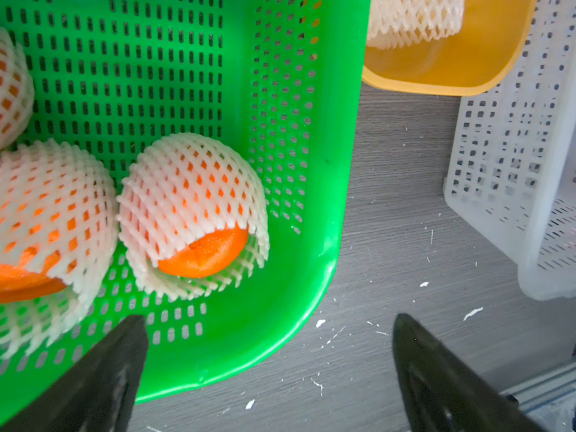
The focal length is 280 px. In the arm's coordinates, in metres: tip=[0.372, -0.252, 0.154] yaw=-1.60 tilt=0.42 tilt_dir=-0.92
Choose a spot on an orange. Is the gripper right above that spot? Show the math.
Orange: pixel (207, 256)
Where the gripper would land: (226, 251)
Offset right in the picture ≈ -0.011 m
Offset up in the picture ≈ 0.000 m
Picture right, in the arm's axes = (cos(yaw), sin(yaw)) = (cos(-1.60), sin(-1.60)) = (-0.029, -1.000)
Picture up, in the arm's axes = (-sin(yaw), cos(yaw)) = (1.000, -0.029)
Move = offset right × picture right + offset up × picture up = -0.011 × (-0.029, -1.000) + 0.000 × (1.000, -0.029) = (0.000, 0.011) m
Goal = tip + move = (0.372, -0.252) + (0.000, 0.011) = (0.372, -0.241) m
Length of the move = √(0.000² + 0.011²) = 0.011 m
Lined up (within 0.02 m)? 0.011 < 0.02, so yes
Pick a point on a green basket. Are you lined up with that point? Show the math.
Green basket: pixel (207, 37)
Where the gripper would land: (226, 251)
Offset right in the picture ≈ 0.004 m
Offset up in the picture ≈ 0.117 m
Picture right, in the arm's axes = (cos(yaw), sin(yaw)) = (cos(-1.60), sin(-1.60)) = (-0.029, -1.000)
Picture up, in the arm's axes = (-sin(yaw), cos(yaw)) = (1.000, -0.029)
Move = offset right × picture right + offset up × picture up = 0.004 × (-0.029, -1.000) + 0.117 × (1.000, -0.029) = (0.117, -0.007) m
Goal = tip + move = (0.372, -0.252) + (0.117, -0.007) = (0.489, -0.259) m
Length of the move = √(0.117² + (-0.007)²) = 0.117 m
Lined up (within 0.02 m)? 0.117 ≥ 0.02, so no
